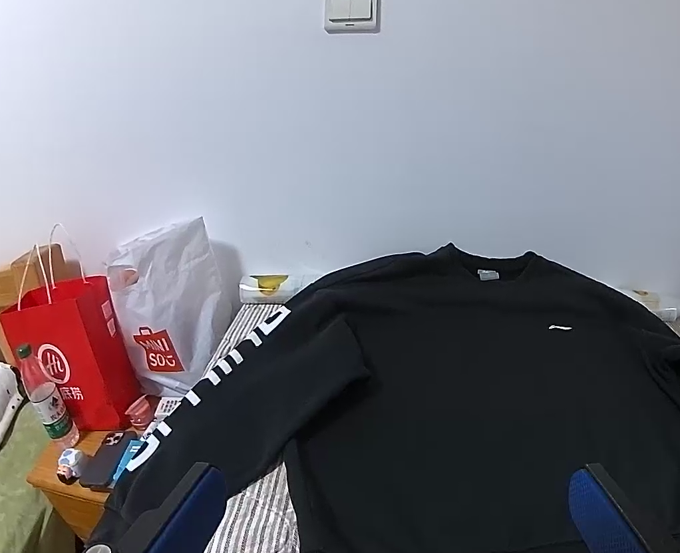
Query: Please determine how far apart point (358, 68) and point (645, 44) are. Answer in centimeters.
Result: 48.2
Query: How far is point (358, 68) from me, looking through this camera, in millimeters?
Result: 590
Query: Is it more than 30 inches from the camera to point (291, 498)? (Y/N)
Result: N
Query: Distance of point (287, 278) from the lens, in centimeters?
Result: 71.7
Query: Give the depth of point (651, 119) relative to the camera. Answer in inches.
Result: 20.9
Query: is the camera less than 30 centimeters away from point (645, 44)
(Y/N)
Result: N
